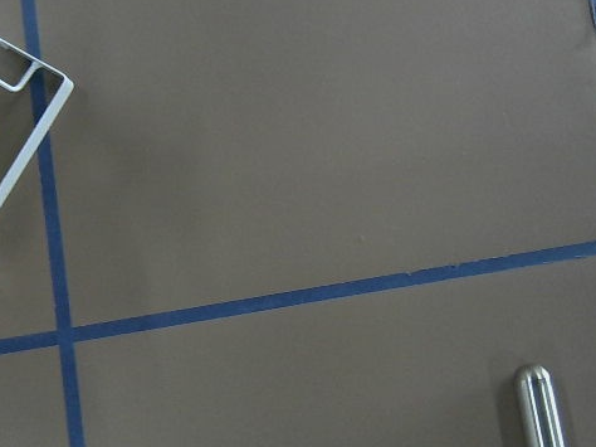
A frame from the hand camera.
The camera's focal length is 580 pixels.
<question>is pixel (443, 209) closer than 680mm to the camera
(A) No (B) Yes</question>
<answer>(B) Yes</answer>
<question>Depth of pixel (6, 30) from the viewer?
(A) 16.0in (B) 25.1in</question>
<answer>(A) 16.0in</answer>
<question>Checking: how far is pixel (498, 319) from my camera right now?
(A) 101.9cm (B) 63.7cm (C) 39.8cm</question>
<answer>(C) 39.8cm</answer>
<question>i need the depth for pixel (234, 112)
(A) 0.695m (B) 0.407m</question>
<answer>(B) 0.407m</answer>
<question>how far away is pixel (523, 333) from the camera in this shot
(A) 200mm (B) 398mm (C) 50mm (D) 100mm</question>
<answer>(B) 398mm</answer>
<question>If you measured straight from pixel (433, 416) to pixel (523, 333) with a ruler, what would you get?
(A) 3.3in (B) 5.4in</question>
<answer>(A) 3.3in</answer>
